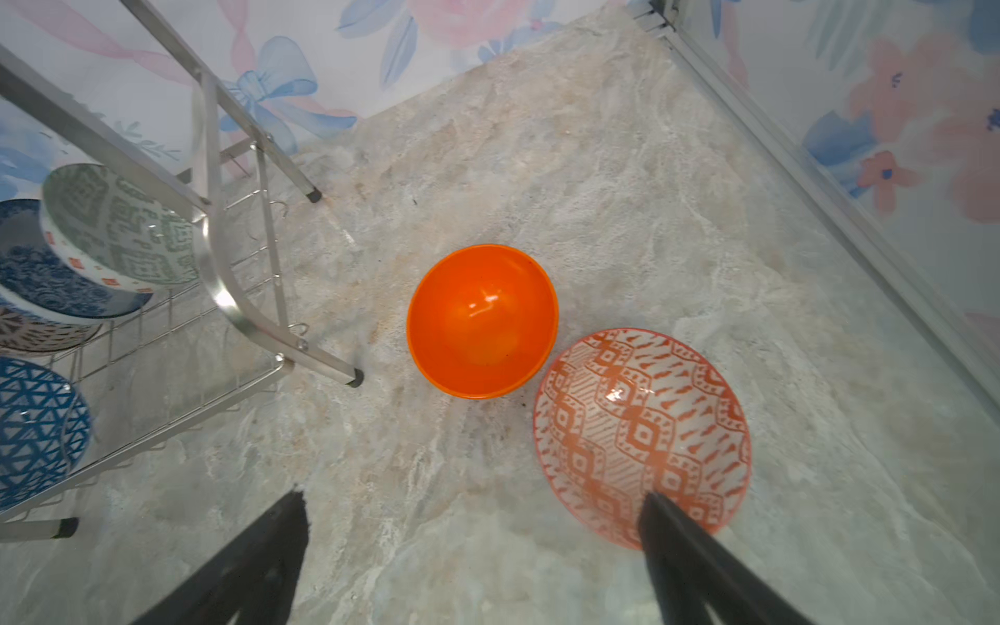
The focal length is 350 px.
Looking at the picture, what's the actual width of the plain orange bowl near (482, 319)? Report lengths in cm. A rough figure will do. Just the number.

12

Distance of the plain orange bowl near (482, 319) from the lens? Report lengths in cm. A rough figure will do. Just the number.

29

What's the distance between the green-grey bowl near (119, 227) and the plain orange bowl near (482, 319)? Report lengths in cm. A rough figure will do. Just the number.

36

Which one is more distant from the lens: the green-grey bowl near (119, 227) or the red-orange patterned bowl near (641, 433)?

green-grey bowl

